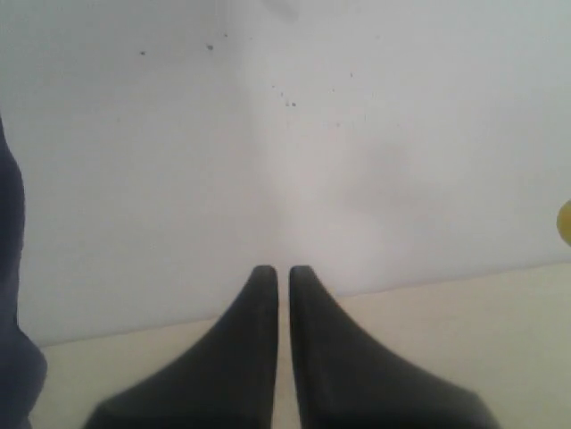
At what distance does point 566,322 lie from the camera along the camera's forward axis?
588mm

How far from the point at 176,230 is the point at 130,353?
6.65 inches

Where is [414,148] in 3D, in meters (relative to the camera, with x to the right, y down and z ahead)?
(0.192, -0.068, 0.650)

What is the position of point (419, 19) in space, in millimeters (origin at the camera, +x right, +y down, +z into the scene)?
(176, -227, 575)

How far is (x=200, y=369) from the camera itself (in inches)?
2.60

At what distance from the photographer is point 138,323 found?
2.083 ft

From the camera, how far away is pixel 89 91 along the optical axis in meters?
0.547

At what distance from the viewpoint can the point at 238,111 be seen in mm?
579

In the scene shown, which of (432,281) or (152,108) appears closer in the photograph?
(152,108)

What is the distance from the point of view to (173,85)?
55.8cm

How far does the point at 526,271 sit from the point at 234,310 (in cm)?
76.6

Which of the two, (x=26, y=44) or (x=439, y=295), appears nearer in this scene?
(x=26, y=44)

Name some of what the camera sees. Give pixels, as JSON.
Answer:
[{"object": "ball", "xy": [564, 222]}]

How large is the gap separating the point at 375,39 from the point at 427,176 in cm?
22.0

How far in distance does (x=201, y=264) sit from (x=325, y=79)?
0.310 m

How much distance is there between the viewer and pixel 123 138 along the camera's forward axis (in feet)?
1.865

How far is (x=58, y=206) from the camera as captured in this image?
583 millimetres
